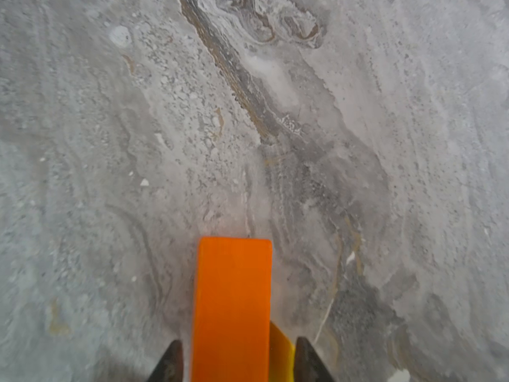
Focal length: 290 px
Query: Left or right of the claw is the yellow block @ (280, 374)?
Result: right
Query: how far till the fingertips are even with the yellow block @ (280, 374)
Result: 0.5 centimetres
